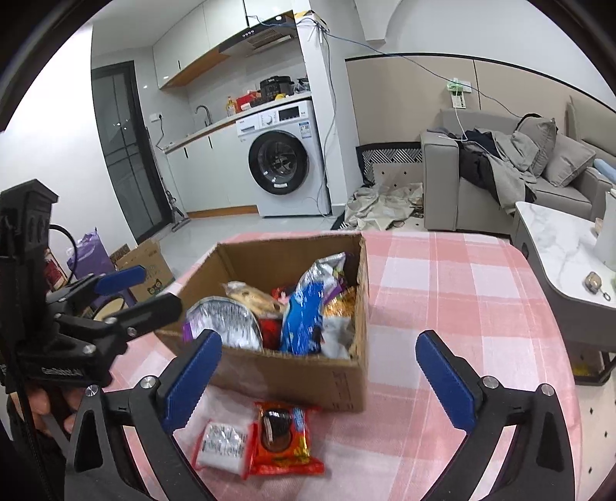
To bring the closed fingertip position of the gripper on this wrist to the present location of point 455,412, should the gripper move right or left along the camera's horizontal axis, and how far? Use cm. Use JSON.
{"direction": "right", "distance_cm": 4.9}

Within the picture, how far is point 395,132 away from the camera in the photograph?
1.89 meters

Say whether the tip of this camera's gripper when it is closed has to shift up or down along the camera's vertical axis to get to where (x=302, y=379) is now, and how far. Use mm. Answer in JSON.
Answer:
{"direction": "down", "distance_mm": 56}

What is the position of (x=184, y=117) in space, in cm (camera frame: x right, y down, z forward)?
(-171.1, -190.0, 222.7)

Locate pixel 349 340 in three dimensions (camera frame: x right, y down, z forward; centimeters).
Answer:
(2.8, 6.5, 20.0)

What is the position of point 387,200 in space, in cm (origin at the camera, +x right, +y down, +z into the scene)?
(57.8, -54.4, 186.6)

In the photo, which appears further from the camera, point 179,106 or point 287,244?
point 179,106

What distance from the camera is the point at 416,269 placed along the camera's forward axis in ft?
1.28

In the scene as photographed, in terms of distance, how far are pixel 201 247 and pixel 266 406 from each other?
198.9 centimetres

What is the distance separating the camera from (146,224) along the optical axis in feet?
7.37

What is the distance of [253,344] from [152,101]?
3.20 metres

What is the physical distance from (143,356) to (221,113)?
2798mm

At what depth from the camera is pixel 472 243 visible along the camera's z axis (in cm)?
42.0

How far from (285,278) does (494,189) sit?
1.33 metres

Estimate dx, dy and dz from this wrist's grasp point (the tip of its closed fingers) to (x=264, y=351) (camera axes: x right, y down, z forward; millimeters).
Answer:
(-42, 28, 39)

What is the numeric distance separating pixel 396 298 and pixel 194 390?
317mm

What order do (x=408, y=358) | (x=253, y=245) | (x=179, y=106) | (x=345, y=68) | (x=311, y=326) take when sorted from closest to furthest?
(x=311, y=326) → (x=408, y=358) → (x=253, y=245) → (x=345, y=68) → (x=179, y=106)

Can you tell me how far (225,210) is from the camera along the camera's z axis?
2.37 m

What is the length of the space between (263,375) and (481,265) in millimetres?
403

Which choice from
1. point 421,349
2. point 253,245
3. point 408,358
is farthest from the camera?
point 253,245

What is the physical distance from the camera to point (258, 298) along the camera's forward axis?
237 mm

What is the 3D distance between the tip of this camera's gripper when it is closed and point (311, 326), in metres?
0.06

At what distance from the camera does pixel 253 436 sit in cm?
19.1

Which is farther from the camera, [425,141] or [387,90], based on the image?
[387,90]

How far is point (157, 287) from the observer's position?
1399 millimetres

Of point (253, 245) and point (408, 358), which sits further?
point (253, 245)

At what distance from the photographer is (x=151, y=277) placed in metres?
1.35
